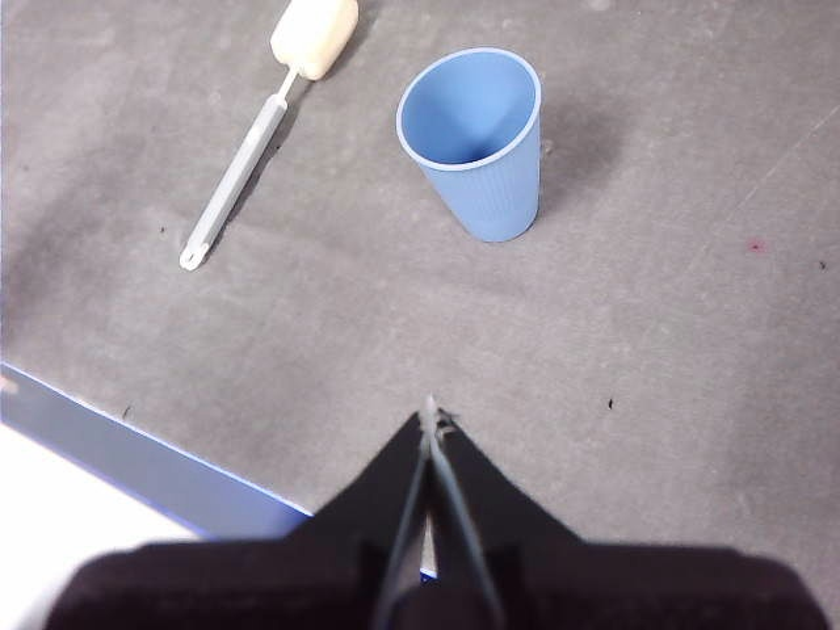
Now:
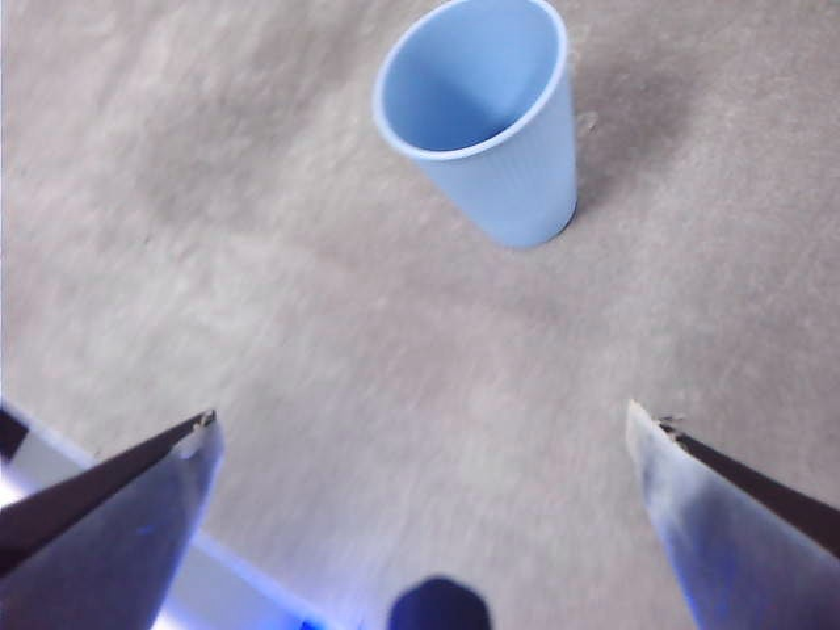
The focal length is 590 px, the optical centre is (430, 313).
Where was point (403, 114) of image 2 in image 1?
[415, 133]
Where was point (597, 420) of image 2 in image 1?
[556, 368]
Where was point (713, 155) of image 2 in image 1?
[638, 176]
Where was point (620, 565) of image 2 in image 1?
[574, 469]
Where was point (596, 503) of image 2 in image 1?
[556, 427]
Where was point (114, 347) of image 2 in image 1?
[136, 322]
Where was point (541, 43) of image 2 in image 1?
[521, 89]
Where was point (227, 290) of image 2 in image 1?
[243, 274]
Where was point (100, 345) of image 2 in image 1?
[121, 321]
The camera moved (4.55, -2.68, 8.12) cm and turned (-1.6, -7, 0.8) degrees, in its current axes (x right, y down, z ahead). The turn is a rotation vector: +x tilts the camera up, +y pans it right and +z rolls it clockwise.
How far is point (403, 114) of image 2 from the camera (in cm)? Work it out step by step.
Match in image 1: (415, 133)
Lens distortion: small
With the camera's turn undone = (415, 133) rotated by (1.6, 7, -0.8) degrees = (485, 114)
Shift in x = 485 - 403 = 82 px
Pixels from centre = 485 - 430 = 55 px
Depth = (focal length × move right - pixels from centre × move ahead) / shift = (590 × 4.55 - 55 × 8.12) / 82 = (2684.5 - 446.6) / 82 = 2237.9 / 82 = 27.3 cm
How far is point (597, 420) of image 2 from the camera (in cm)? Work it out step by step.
Match in image 1: (556, 368)
Lens distortion: small
With the camera's turn undone = (556, 368) rotated by (1.6, 7, -0.8) degrees = (634, 351)
Shift in y = 351 - 420 = -69 px
Pixels from centre = 351 - 313 = 38 px
Depth = (focal length × move down - pixels from centre × move ahead) / shift = (590 × (-2.68) - 38 × 8.12) / (-69) = (-1581.2 - 308.56) / (-69) = -1889.76 / (-69) = 27.4 cm
